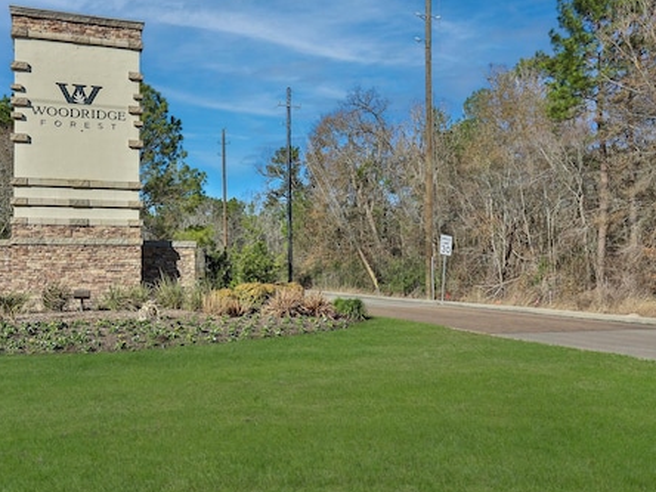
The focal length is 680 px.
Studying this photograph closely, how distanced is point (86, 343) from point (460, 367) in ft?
18.4

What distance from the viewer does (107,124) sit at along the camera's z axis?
17.1 metres

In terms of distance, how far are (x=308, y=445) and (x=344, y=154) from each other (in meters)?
30.5

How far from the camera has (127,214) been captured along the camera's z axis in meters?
17.3

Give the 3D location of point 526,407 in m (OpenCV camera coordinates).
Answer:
(1.93, 1.57, 6.73)

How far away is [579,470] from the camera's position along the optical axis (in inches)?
191

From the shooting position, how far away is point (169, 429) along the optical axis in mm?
5767

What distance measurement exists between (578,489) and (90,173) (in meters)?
15.0

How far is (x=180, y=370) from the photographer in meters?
8.57

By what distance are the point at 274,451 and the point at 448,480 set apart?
134 cm

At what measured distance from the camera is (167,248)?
18.6 m

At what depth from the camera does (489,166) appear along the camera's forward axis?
26757 millimetres

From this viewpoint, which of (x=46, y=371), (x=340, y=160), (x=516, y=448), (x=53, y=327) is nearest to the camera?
(x=516, y=448)

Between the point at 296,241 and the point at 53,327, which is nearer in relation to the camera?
the point at 53,327

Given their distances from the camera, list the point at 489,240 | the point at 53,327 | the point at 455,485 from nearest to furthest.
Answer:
the point at 455,485 < the point at 53,327 < the point at 489,240

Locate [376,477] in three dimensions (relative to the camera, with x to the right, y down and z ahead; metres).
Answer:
(0.33, 1.59, 4.64)

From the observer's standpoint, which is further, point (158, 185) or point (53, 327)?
point (158, 185)

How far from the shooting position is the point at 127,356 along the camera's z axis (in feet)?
30.9

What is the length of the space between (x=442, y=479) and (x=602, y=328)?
38.6 ft

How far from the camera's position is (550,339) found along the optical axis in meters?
12.9

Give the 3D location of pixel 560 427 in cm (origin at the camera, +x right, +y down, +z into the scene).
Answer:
(199, 156, 596)

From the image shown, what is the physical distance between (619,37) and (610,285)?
7.56m

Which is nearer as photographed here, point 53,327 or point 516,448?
point 516,448
